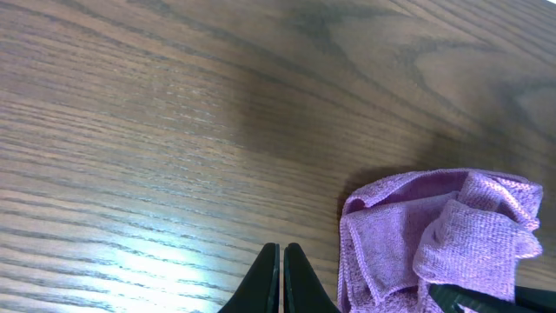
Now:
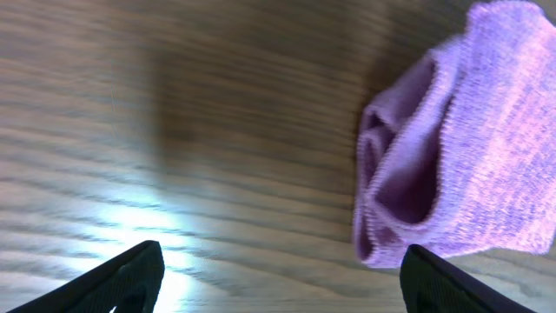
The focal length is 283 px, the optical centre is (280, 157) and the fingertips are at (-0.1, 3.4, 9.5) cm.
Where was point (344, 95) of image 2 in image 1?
[330, 187]
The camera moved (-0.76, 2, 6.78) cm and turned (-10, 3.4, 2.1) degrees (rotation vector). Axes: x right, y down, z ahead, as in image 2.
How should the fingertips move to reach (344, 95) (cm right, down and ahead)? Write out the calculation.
Match in image 1: (330, 187)
Lens distortion: small
Without the rotation = (330, 187) rotated by (10, -3.4, -2.1) degrees = (313, 136)
Parallax in y = 136 - 95 = 41 px
Pixels from centre = 136 - 157 = -21 px
Depth = (focal length × move down - pixels from centre × move ahead) / parallax = (283 × 2 - (-21) × 6.78) / 41 = (566 - (-142.38)) / 41 = 708.38 / 41 = 17.3 cm
Right of the camera = (x - centre x) × depth / focal length = (344 - 280) × 17.3 / 283 = 3.9 cm
Down from the camera = (y - centre y) × depth / focal length = (95 - 157) × 17.3 / 283 = -3.8 cm
Offset = (right, down, depth) - fingertips = (3.9, -3.8, 17.3) - (-0.1, 3.4, 9.5) = (4.0, -7.2, 7.8) cm
Between the fingers? no
